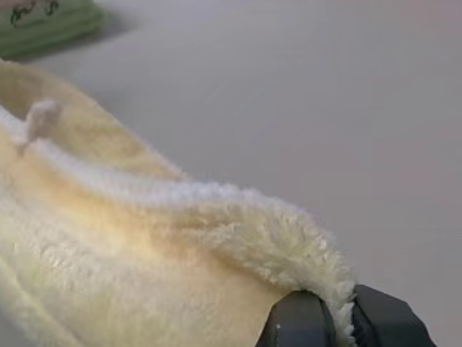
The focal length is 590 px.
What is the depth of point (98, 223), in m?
0.134
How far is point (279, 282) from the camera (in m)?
0.094
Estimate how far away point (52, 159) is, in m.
0.157
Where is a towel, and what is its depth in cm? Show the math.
Position in the image: (34, 27)
Edges: (22, 5), (36, 53)
Apparent size = sqrt((36 - 22)^2 + (53 - 5)^2) = 50 px
Physical size: about 4.0 cm
Depth = focal length * physical size / apparent size = 590 * 4.0 / 50 = 47.2 cm
